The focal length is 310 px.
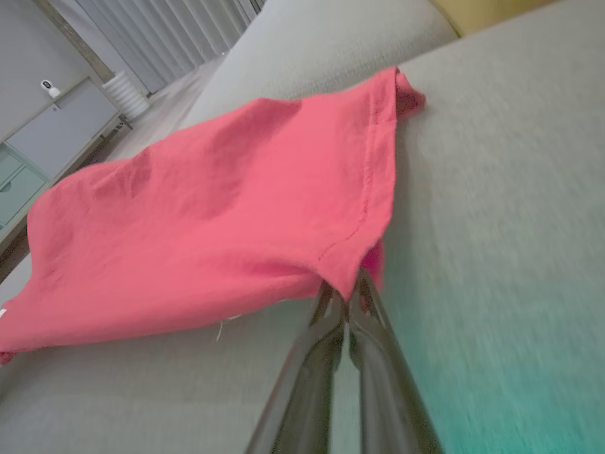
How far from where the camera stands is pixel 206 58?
3.691 meters

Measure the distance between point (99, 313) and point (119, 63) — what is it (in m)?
4.331

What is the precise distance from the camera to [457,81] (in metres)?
0.228

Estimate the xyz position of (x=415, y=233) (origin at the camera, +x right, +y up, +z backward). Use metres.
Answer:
(0.056, -0.003, -0.152)

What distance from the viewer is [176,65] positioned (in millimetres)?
3777

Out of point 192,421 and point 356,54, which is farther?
point 356,54

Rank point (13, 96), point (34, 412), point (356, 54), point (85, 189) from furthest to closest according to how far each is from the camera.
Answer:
1. point (13, 96)
2. point (356, 54)
3. point (85, 189)
4. point (34, 412)

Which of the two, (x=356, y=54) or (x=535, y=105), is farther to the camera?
(x=356, y=54)

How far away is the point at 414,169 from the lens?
182mm

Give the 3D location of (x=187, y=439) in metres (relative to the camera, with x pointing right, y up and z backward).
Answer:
(-0.054, -0.099, -0.146)

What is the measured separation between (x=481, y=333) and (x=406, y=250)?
0.051 metres

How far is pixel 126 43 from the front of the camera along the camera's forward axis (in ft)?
12.010

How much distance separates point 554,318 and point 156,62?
4433mm

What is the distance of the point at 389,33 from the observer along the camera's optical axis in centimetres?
49.5

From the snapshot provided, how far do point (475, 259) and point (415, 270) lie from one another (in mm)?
26

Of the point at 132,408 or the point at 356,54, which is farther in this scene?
the point at 356,54

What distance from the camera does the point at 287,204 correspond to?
0.191 meters

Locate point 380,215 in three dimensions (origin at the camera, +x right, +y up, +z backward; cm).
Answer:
(3.5, 0.5, -13.9)

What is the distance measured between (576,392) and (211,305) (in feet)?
0.479

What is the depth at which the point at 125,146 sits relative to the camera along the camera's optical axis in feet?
8.813

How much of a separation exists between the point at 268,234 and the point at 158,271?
0.265 feet

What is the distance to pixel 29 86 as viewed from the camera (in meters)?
2.752

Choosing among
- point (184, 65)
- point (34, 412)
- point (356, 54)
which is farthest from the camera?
point (184, 65)
